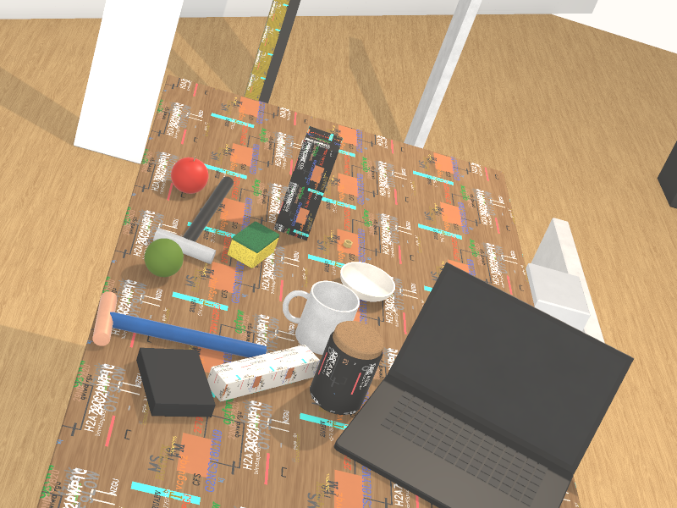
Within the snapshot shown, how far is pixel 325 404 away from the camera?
1.923 m

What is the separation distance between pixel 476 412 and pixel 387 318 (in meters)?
0.279

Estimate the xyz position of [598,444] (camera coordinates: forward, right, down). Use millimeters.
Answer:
(3406, 729, 532)

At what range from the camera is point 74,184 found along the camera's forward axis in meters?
3.666

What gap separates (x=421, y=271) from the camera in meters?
2.384

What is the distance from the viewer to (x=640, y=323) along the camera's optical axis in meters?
4.045

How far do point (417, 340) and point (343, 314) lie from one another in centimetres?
13.8

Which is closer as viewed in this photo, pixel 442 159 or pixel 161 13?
pixel 442 159

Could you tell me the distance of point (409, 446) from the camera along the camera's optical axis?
6.252 feet

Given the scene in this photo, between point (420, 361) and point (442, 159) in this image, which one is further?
point (442, 159)

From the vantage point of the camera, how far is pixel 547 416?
1997 millimetres

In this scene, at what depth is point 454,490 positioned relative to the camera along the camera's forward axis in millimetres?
1853

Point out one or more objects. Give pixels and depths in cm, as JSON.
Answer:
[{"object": "box", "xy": [262, 372], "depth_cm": 190.2}, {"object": "mug", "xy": [321, 312], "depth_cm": 201.3}]

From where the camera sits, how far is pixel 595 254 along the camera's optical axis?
436.2cm

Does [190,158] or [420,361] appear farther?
[190,158]

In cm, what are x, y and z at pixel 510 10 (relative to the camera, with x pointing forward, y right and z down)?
(630.6, 89.3, -126.2)

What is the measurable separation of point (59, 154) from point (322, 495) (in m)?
2.283

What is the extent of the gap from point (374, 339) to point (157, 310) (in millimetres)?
374
